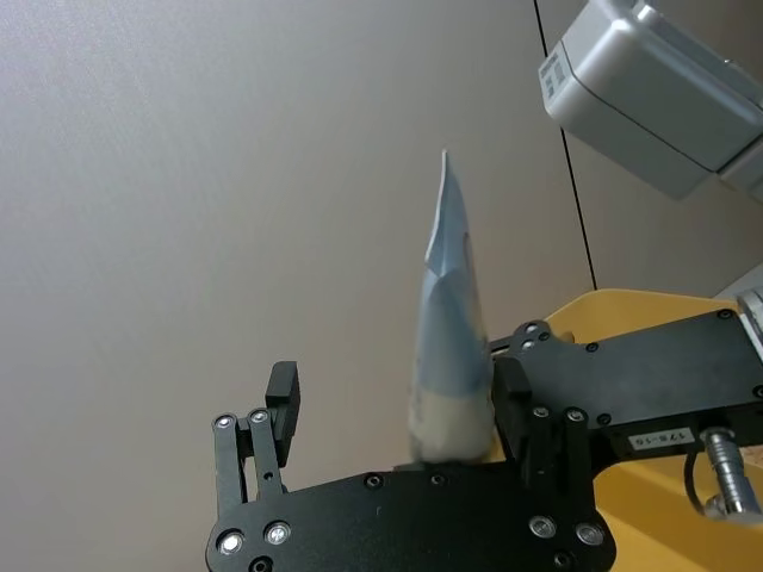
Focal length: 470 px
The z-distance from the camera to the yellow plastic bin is 38.2 cm.
